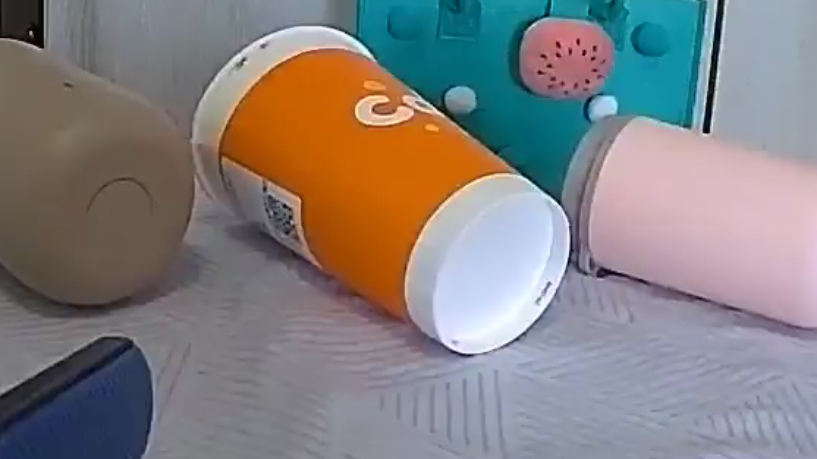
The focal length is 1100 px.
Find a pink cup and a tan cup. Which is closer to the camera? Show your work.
Pink cup: pixel (719, 198), depth ≈ 39.4 cm
Tan cup: pixel (52, 170), depth ≈ 32.8 cm
Comparison: 32.8 < 39.4
Answer: tan cup
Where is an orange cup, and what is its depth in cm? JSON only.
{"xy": [374, 182], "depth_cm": 35.6}
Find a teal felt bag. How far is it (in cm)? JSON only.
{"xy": [528, 31], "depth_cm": 89.6}
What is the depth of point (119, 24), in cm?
107.0
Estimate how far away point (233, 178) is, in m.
0.40
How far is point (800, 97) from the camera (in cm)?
119.5
